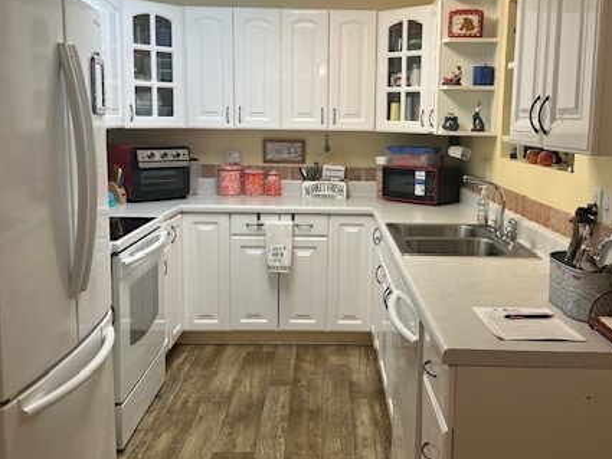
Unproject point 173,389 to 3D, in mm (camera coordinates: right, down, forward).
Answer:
(-711, 860, 3170)

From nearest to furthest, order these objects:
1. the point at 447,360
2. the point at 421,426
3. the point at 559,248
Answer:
the point at 447,360 → the point at 421,426 → the point at 559,248

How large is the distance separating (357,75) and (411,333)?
229 centimetres

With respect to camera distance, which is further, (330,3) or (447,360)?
(330,3)

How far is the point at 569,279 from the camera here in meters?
1.54

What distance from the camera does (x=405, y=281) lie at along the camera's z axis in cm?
198

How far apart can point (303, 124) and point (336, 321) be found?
4.30 feet

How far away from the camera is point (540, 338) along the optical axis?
1.37 meters

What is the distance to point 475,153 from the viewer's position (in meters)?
3.55

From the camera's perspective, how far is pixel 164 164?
3703 millimetres

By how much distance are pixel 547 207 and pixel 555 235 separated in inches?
6.3

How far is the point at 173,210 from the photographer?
336 centimetres

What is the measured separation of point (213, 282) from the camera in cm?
362

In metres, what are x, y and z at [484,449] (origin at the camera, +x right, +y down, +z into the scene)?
(0.43, 0.52, 1.35)

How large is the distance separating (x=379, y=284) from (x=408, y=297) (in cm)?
112

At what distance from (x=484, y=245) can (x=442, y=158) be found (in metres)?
1.37

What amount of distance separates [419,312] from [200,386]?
1.87 m

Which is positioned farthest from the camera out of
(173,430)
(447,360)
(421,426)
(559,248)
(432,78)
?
(432,78)

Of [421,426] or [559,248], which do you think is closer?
[421,426]

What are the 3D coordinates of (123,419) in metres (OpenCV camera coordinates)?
(-0.80, 0.83, 2.59)

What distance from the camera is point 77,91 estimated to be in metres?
1.59

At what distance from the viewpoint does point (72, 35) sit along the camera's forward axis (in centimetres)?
166
